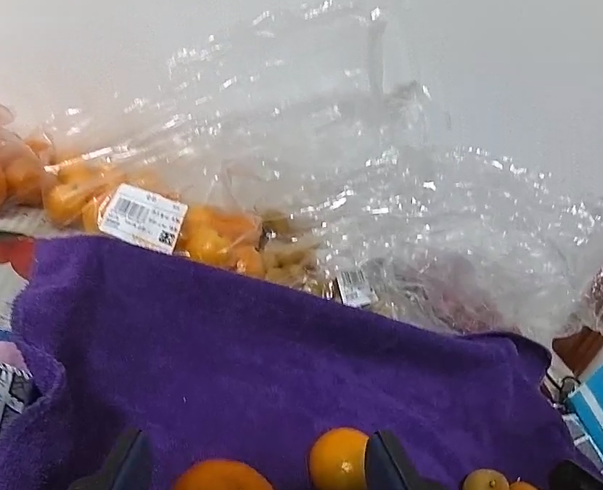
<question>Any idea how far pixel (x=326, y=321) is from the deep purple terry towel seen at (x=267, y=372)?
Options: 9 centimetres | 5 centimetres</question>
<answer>5 centimetres</answer>
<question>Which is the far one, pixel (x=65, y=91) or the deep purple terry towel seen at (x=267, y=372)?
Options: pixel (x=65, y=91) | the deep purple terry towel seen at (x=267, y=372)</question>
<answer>pixel (x=65, y=91)</answer>
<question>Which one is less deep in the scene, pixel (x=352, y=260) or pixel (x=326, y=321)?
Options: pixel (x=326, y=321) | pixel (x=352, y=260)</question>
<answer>pixel (x=326, y=321)</answer>
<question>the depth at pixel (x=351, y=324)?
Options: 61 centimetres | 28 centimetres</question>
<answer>28 centimetres</answer>
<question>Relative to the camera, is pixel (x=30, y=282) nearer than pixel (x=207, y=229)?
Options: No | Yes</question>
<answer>Yes</answer>
